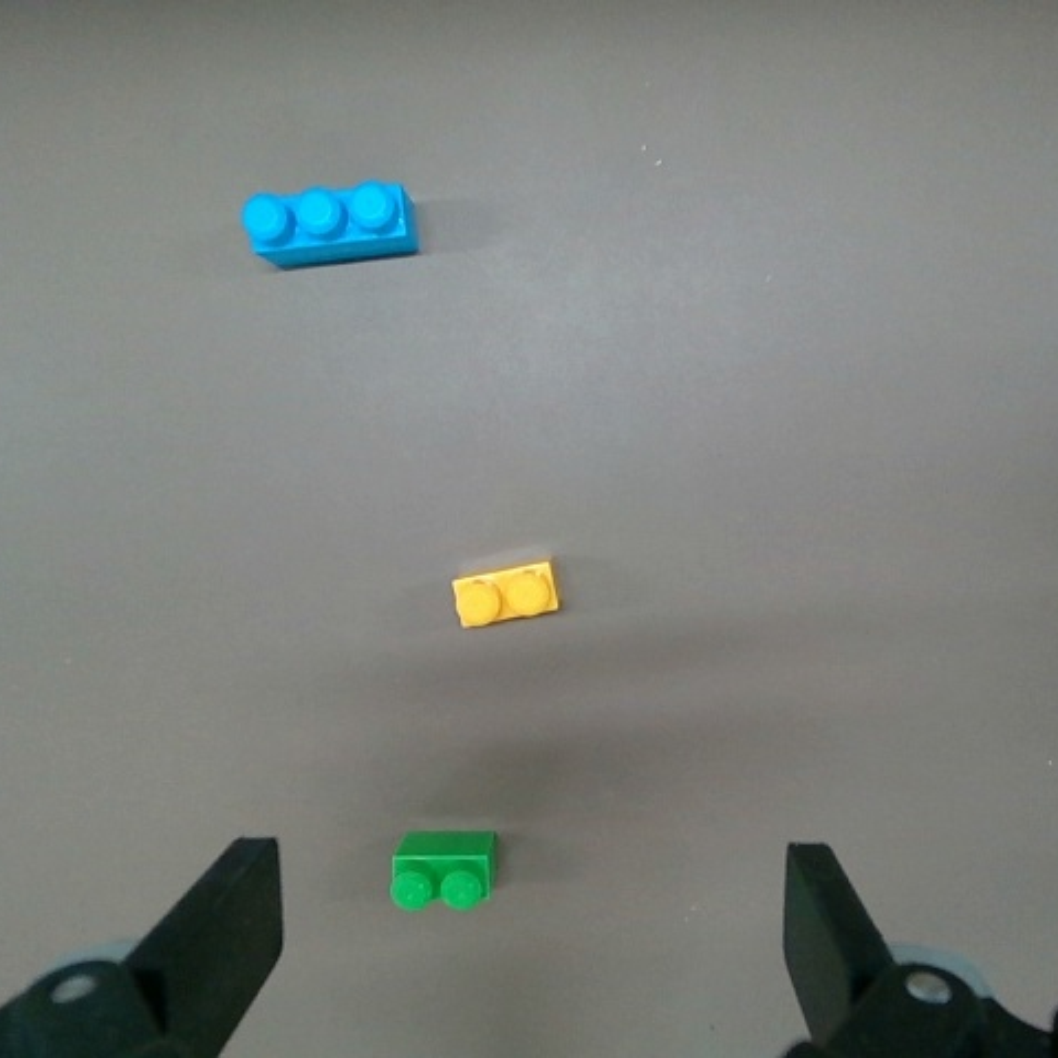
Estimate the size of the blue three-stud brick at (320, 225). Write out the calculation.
Real size ≈ 9.6 cm
Opposite edges: (248, 234), (413, 215)
Size in the image = √((413 - 248)² + (234 - 215)²) = 166 px
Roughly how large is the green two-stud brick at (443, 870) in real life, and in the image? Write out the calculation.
Real size ≈ 6.7 cm
Opposite edges: (393, 870), (494, 870)
Size in the image = 494 - 393 = 101 px
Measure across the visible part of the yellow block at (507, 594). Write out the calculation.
Real size ≈ 6.0 cm
Opposite edges: (458, 604), (553, 585)
Size in the image = √((553 - 458)² + (604 - 585)²) = 97 px
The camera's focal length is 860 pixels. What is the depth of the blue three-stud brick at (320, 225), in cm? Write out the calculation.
Depth = focal length × real size / size in the image = 860 × 9.6 / 166 = 49.7 cm
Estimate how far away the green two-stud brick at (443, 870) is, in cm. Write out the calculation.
Depth = focal length × real size / size in the image = 860 × 6.7 / 101 = 57.0 cm
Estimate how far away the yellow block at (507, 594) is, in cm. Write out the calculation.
Depth = focal length × real size / size in the image = 860 × 6.0 / 97 = 53.2 cm
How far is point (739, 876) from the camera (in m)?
0.601
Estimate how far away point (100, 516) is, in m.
0.569
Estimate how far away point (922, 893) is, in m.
0.603
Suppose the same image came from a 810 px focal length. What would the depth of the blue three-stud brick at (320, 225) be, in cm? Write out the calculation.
Depth = focal length × real size / size in the image = 810 × 9.6 / 166 = 46.8 cm
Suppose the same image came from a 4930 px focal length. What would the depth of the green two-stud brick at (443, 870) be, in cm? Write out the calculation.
Depth = focal length × real size / size in the image = 4930 × 6.7 / 101 = 327.0 cm
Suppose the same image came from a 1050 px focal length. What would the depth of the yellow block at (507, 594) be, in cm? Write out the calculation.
Depth = focal length × real size / size in the image = 1050 × 6.0 / 97 = 64.9 cm
